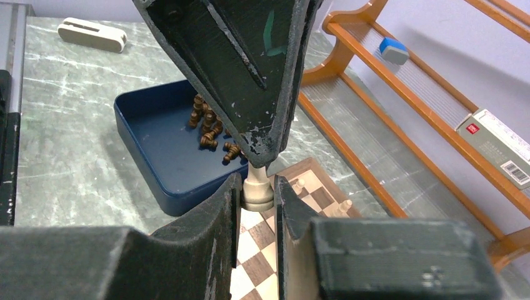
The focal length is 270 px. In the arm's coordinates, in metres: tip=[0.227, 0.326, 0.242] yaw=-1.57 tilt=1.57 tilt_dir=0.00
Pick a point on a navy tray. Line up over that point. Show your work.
Navy tray: pixel (184, 171)
Going straight down, the gripper lands at: (259, 182)
Error right in the image ≈ -0.054 m
Error up in the image ≈ 0.152 m
Image right, in the arm's axes = (cos(yaw), sin(yaw)) = (cos(-1.57), sin(-1.57)) = (0.001, -1.000)
Image up, in the arm's axes = (-sin(yaw), cos(yaw)) = (1.000, 0.001)
Move = error right × image right + error up × image up = -0.054 × (0.001, -1.000) + 0.152 × (1.000, 0.001) = (0.152, 0.054) m
New position = tip + move = (0.227, 0.326) + (0.152, 0.054) = (0.379, 0.380) m
Distance to move = √(0.152² + 0.054²) = 0.161 m
Already lined up (within 0.02 m)? 0.161 ≥ 0.02, so no
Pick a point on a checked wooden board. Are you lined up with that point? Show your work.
Checked wooden board: pixel (254, 279)
Going straight down, the gripper lands at: (259, 182)
Error right in the image ≈ 0.054 m
Error up in the image ≈ 0.006 m, after correcting for the viewing angle (in raw pixels, the point is below the landing spot)
Image right, in the arm's axes = (cos(yaw), sin(yaw)) = (cos(-1.57), sin(-1.57)) = (0.001, -1.000)
Image up, in the arm's axes = (-sin(yaw), cos(yaw)) = (1.000, 0.001)
Move = error right × image right + error up × image up = 0.054 × (0.001, -1.000) + 0.006 × (1.000, 0.001) = (0.006, -0.054) m
New position = tip + move = (0.227, 0.326) + (0.006, -0.054) = (0.233, 0.272) m
Distance to move = √(0.006² + (-0.054)²) = 0.054 m
Lined up (within 0.02 m)? 0.054 ≥ 0.02, so no
